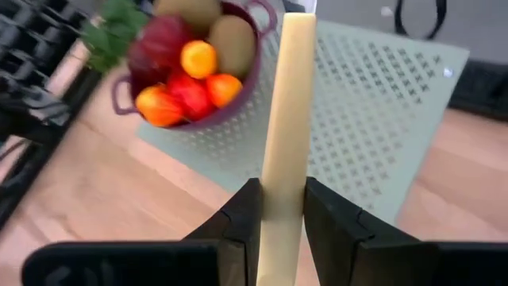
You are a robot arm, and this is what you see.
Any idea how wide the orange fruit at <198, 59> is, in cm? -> approx. 3.1 centimetres
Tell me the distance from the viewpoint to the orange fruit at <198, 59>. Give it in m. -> approx. 0.221 metres
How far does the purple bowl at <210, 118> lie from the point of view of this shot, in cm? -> approx. 23.3 centimetres
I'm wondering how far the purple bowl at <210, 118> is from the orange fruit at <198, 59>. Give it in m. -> approx. 0.052 metres
